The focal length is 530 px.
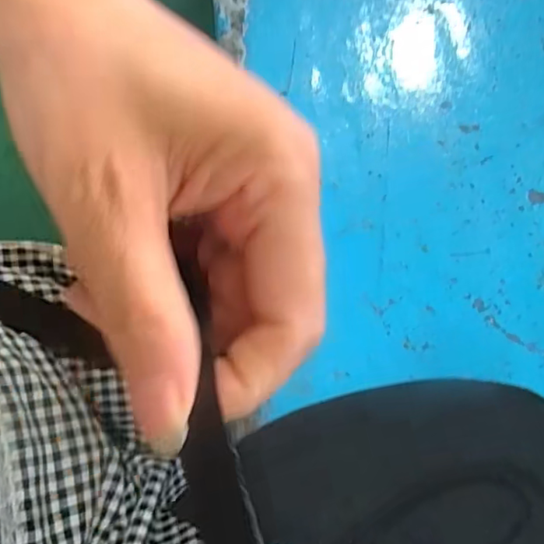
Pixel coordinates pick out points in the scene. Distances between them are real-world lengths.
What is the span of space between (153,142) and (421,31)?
25.3 centimetres

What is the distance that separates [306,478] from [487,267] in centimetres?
13.4

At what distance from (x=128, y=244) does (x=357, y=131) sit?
0.20 m

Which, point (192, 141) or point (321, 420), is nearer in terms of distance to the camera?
point (192, 141)

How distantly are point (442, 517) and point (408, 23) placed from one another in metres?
0.27

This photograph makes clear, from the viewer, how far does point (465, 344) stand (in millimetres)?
252

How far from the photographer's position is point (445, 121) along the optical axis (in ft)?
0.96

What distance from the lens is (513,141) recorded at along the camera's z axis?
287 mm

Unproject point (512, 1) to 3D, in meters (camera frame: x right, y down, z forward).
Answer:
(0.152, -0.171, 0.319)

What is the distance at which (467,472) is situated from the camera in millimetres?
232

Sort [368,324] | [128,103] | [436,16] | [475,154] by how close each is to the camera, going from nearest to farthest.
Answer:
[128,103] < [368,324] < [475,154] < [436,16]

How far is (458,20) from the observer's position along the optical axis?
314 mm

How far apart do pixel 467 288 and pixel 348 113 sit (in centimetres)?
11.7

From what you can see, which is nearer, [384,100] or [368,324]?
[368,324]

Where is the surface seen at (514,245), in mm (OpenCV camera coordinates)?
(125, -14, 268)

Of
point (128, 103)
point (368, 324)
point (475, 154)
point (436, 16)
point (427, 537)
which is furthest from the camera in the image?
point (436, 16)

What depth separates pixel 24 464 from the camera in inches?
11.84

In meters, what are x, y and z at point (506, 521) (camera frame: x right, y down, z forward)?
(0.098, 0.104, 0.225)

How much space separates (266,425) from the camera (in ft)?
0.80

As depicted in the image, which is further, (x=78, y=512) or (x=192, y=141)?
(x=78, y=512)

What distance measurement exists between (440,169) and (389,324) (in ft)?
0.30

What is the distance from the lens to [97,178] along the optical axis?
4.60 inches

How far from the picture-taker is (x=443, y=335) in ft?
0.83
